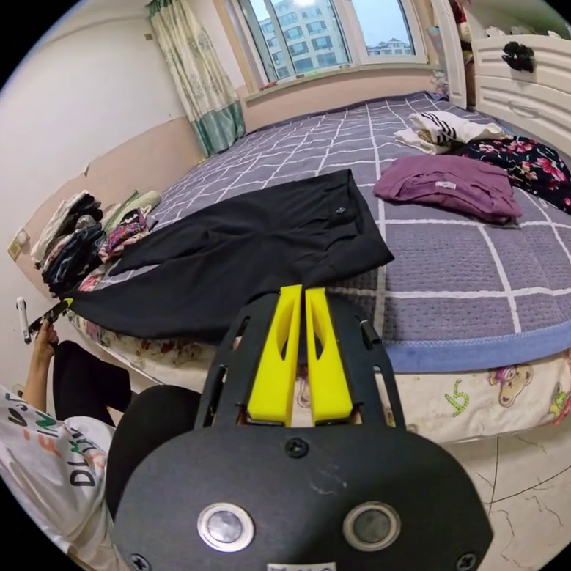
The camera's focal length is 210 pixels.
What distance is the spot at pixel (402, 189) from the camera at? Roughly 430 mm.
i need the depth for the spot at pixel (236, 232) Roughly 573 mm.
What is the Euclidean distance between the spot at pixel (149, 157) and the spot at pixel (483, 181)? Roughly 2602 mm.
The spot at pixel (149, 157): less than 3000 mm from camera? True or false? True.
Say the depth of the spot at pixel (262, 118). Roughly 2040 mm.
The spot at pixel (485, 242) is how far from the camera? Roughly 276 mm.
